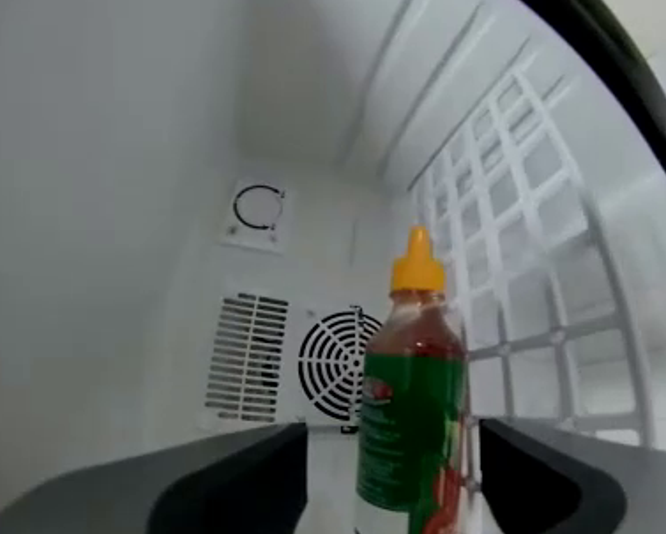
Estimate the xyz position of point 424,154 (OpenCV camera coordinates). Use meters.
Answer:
(0.077, -0.100, 0.215)

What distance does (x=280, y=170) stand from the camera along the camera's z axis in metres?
0.238

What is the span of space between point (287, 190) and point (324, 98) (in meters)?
0.081

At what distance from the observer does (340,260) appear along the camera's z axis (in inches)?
8.39

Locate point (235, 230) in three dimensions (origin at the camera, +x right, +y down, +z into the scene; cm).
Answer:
(-7.4, -2.8, 20.3)

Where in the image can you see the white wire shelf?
(544, 292)

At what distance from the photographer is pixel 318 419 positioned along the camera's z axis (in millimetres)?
153

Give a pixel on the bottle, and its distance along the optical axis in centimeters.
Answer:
(410, 414), 9.1 centimeters

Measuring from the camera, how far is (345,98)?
0.601 feet

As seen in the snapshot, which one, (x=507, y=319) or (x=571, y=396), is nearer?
(x=571, y=396)

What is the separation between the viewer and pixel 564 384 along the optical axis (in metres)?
0.067

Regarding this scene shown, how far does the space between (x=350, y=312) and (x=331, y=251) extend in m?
0.052

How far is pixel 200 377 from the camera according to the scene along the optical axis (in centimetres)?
15.1

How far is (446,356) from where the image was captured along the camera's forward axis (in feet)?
0.323

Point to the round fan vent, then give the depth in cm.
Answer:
[331,359], 17.2 cm

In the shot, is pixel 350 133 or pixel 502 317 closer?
pixel 502 317

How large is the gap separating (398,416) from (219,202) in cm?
19.6

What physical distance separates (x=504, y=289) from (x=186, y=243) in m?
0.197

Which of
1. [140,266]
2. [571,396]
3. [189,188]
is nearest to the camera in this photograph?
[571,396]

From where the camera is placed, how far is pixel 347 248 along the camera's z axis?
0.723 feet
